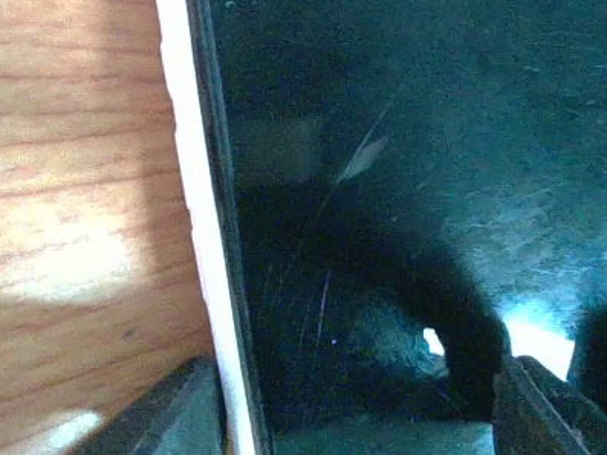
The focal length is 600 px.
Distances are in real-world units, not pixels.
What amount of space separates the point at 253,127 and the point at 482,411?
0.219 ft

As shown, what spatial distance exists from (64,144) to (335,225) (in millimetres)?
39

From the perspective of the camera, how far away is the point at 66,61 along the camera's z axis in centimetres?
7.6

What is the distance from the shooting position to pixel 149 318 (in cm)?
9.2

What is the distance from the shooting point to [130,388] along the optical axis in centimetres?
9.2

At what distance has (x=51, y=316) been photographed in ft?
0.268

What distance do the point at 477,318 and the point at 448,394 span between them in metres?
0.015

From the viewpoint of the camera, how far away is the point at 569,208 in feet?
0.335

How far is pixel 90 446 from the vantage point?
0.224 feet

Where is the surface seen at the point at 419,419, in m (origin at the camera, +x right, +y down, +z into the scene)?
(0.020, 0.033, 0.106)

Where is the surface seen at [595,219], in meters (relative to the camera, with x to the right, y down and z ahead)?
(0.053, -0.001, 0.104)

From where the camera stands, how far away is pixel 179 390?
0.273ft

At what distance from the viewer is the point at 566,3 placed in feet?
0.298

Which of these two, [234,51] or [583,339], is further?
[583,339]

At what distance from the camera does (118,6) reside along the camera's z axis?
0.078 metres

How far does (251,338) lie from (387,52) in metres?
0.047

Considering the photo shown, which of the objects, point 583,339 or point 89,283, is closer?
point 89,283

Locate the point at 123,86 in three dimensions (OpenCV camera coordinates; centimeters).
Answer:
(-2.4, -1.9, 8.1)

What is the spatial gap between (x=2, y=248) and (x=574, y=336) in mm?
94

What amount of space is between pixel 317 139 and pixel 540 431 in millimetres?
48
